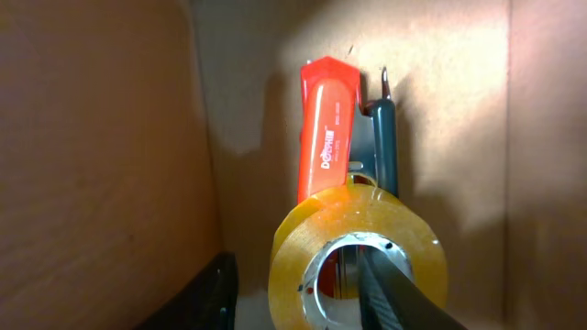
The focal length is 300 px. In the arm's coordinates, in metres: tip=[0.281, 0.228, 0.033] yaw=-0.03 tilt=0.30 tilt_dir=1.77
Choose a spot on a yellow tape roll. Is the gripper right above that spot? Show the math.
Yellow tape roll: at (351, 209)
Going straight down, the gripper lands at: (290, 272)
Gap right in the image: about 0.017 m
Gap up in the image: about 0.024 m
Image right, in the arm's axes = (cos(yaw), sin(yaw)) = (cos(-0.03), sin(-0.03)) = (1.000, -0.030)
Image up, in the arm's axes = (-sin(yaw), cos(yaw)) = (0.030, 1.000)
Move = gap right * image right + gap up * image up = 0.017 * (1.000, -0.030) + 0.024 * (0.030, 1.000) = (0.018, 0.023) m
New position = tip + move = (0.281, 0.228) + (0.018, 0.023) = (0.299, 0.251) m
Distance to move = sqrt(0.018^2 + 0.023^2) = 0.029 m
Lined up (within 0.02 m)? 0.029 >= 0.02, so no
